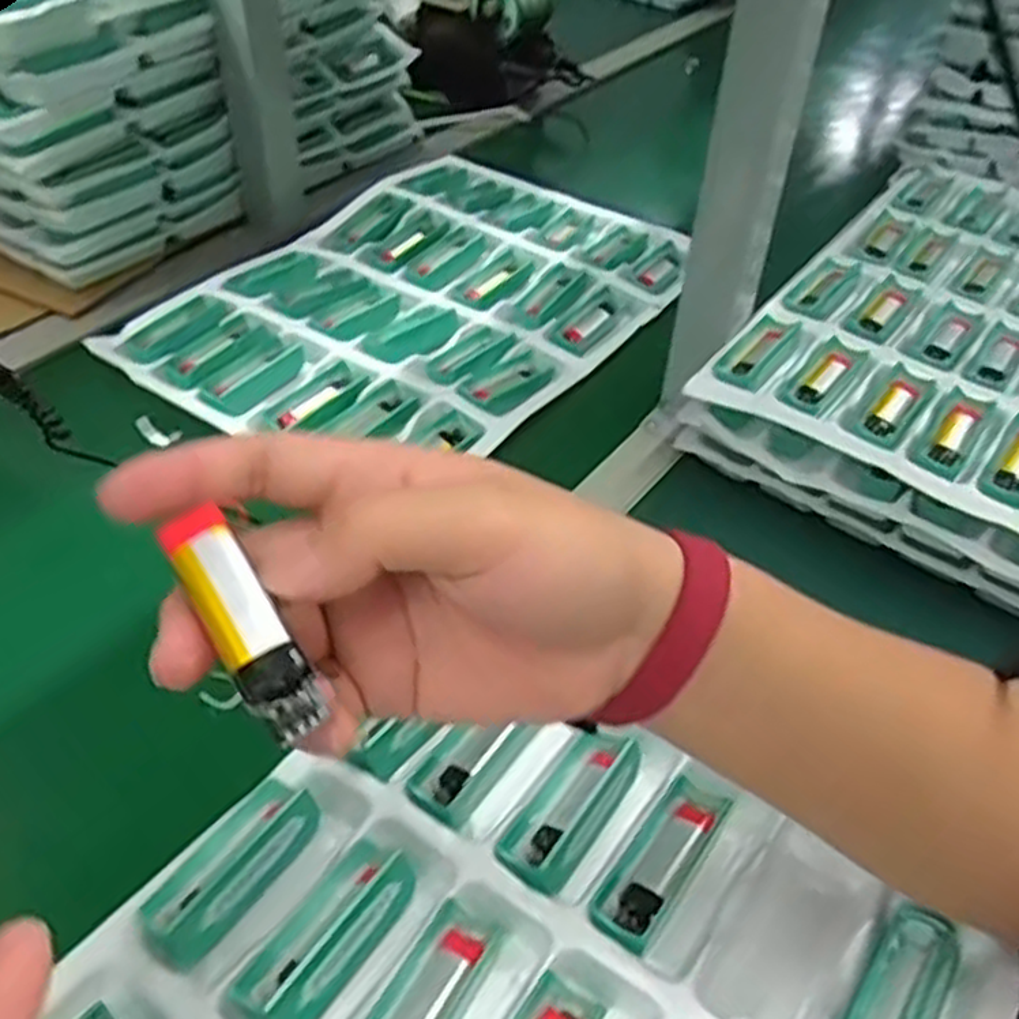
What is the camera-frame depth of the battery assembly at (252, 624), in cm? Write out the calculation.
Opposite edges: (180, 515), (306, 737)
True size across the view ≈ 6.5 cm
Size in the image = √((306 - 180)² + (737 - 515)²) = 255 px
Focal length ≈ 950 px
Depth = focal length × true size / size in the image = 950 × 6.5 / 255 = 24.2 cm
